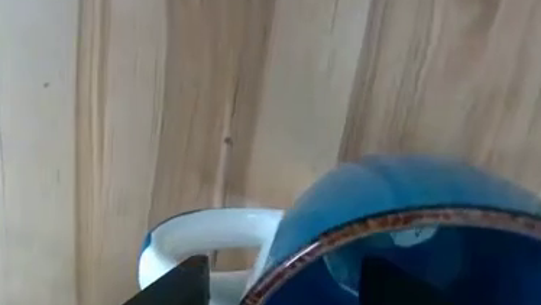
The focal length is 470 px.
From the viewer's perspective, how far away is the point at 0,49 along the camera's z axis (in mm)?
166

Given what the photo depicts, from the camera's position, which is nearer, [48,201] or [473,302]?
[473,302]

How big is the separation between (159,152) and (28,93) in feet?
0.171

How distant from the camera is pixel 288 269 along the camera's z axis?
0.080 m

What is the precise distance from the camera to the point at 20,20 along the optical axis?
163mm

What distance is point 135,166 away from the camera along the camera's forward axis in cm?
17.8

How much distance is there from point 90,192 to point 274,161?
0.240 ft

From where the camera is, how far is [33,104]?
0.560 ft

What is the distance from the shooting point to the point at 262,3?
0.542 feet

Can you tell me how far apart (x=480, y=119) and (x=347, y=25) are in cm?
6.1

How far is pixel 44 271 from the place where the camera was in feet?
0.618

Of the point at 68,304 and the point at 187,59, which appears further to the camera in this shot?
the point at 68,304

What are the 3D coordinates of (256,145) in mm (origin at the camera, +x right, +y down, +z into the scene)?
(-5, -2, 178)

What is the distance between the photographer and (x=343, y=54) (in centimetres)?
17.1

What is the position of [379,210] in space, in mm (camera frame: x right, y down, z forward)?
(19, 10, 82)

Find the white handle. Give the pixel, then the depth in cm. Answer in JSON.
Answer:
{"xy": [203, 234], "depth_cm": 16.6}

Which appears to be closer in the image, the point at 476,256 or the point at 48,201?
the point at 476,256
